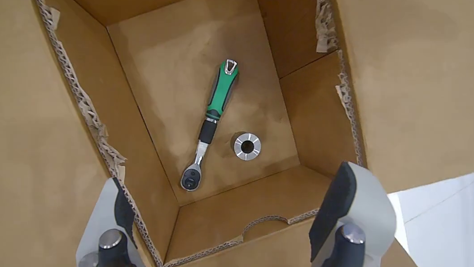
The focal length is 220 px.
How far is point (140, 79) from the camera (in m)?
0.316
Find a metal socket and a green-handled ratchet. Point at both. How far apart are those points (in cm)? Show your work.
Metal socket: at (246, 144), depth ≈ 31.3 cm
Green-handled ratchet: at (209, 125), depth ≈ 32.2 cm
Difference in the image plane ≈ 6.1 cm
Depth difference = 32.2 − 31.3 = 0.9 cm
Distance = √(difference in the image plane² + depth difference²) = √(6.1² + 0.9²) = 6.2 cm
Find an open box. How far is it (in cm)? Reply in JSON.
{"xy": [181, 8], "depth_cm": 30.4}
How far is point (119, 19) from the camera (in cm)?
29.1
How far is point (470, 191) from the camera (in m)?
1.243
